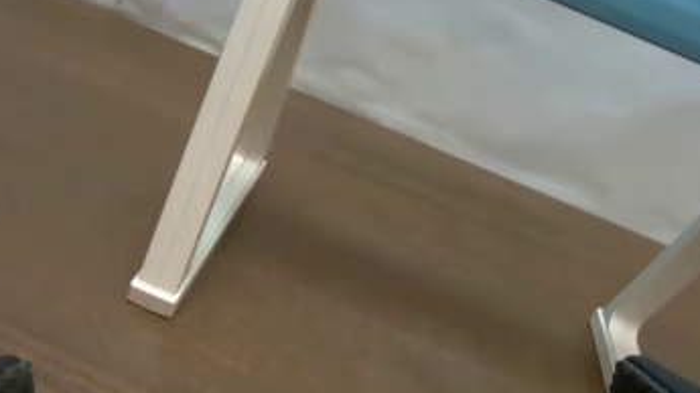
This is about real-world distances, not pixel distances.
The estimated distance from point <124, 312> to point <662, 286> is 337 millimetres.
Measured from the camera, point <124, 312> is 333 millimetres away.
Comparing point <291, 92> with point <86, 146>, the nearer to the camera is point <86, 146>.
